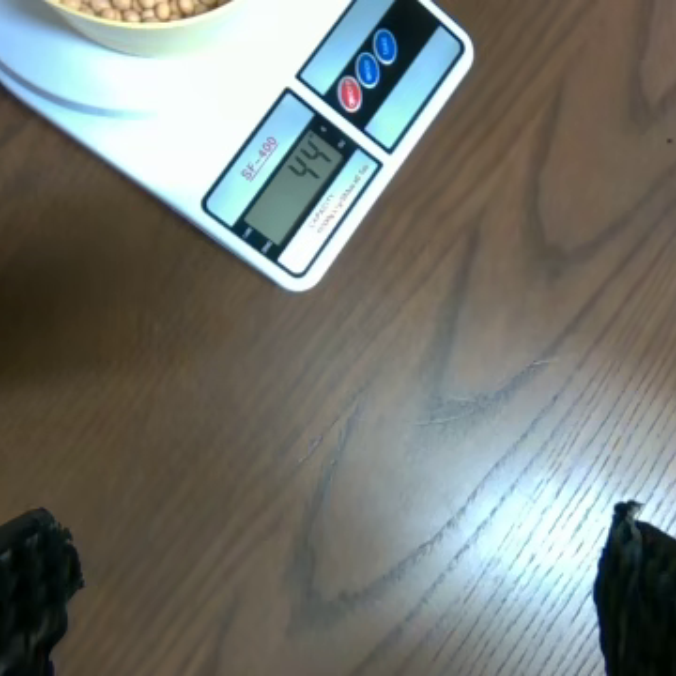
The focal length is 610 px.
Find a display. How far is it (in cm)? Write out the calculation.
Position in the image: (310, 162)
Endpoints: (259, 232), (326, 143)
Size in pixels = sqrt((326 - 259)^2 + (232 - 143)^2) = 111 px
Physical size: about 5.1 cm
Distance = focal length * physical size / size in pixels = 610 * 5.1 / 111 = 28.0 cm
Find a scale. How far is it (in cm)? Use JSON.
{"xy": [265, 128], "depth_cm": 27.1}
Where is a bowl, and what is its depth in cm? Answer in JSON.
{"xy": [181, 36], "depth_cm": 22.3}
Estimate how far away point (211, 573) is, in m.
0.28
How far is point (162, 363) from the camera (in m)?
0.28
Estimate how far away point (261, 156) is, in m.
0.27
